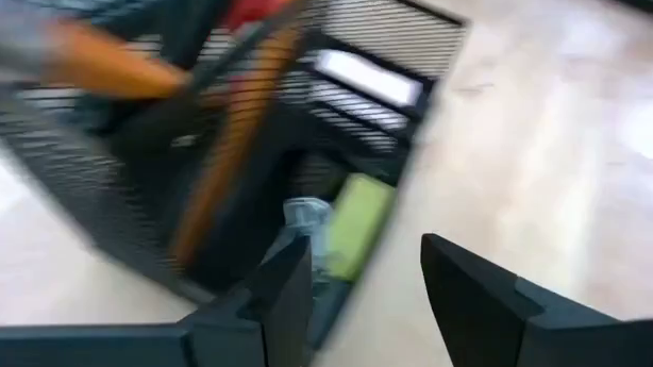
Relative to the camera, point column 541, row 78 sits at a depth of 0.283 metres.
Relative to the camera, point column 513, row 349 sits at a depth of 0.059 metres.
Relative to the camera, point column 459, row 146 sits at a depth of 0.220 metres.
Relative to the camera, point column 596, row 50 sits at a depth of 0.328 metres.
